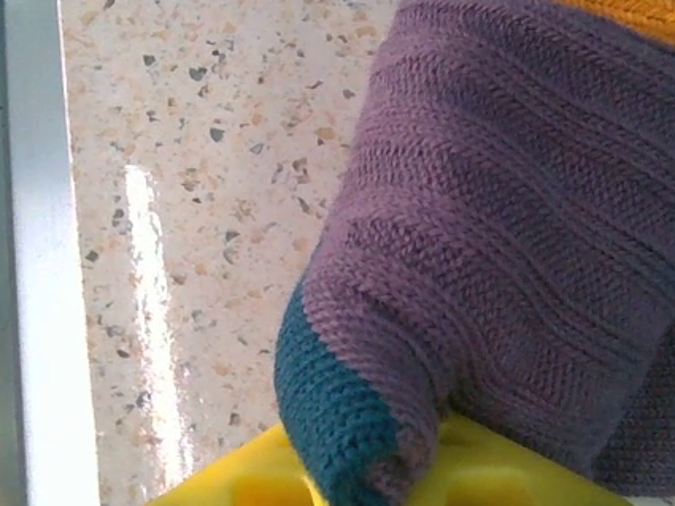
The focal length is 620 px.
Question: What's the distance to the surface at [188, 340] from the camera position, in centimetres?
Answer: 13.1 cm

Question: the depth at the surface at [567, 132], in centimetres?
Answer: 8.2 cm

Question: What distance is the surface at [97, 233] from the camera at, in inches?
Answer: 5.5 in

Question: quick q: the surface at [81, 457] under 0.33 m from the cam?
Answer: yes

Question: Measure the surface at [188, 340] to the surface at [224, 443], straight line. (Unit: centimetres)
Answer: 2.2 cm

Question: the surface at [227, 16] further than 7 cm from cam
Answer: yes

